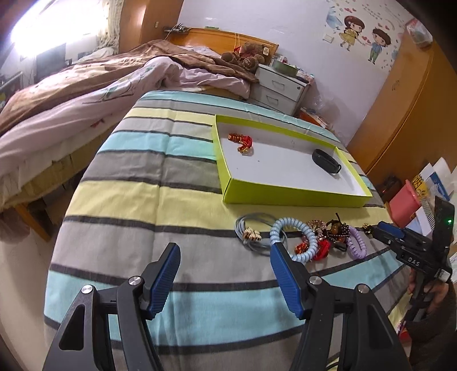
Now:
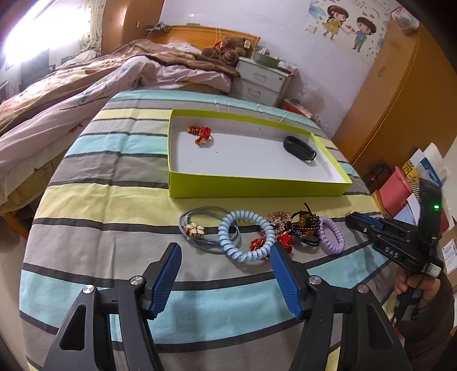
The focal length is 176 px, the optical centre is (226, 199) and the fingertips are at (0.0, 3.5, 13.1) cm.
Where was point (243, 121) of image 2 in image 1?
[279, 132]
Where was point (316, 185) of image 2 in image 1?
[342, 197]
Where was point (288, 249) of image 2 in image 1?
[325, 254]
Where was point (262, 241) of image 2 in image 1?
[305, 245]
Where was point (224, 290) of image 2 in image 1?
[274, 290]
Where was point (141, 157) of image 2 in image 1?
[188, 160]
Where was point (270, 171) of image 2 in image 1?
[304, 182]
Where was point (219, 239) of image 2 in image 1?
[272, 243]
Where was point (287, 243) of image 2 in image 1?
[326, 248]
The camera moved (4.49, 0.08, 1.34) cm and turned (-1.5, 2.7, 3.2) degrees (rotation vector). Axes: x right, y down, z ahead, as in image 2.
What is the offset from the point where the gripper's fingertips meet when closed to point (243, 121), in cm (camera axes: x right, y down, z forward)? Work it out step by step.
In image 1: (279, 132)
Lens distortion: too large to triangulate
Estimated depth ≈ 28.1 cm
Right of the camera ≈ 3.0 cm
Down from the camera ≈ -13.6 cm
From the fingertips = (right, down, depth) − fingertips = (3.0, -13.6, 28.1) − (0.0, 3.5, 13.1) = (3.0, -17.1, 15.0) cm
Between the fingers? no
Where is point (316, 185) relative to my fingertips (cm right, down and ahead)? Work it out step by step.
In image 1: (342, 197)
Lens distortion: too large to triangulate
Estimated depth ≈ 21.0 cm
Right of the camera ≈ 11.8 cm
Down from the camera ≈ -1.9 cm
From the fingertips = (right, down, depth) − fingertips = (11.8, -1.9, 21.0) − (0.0, 3.5, 13.1) = (11.8, -5.4, 7.9) cm
Between the fingers? no
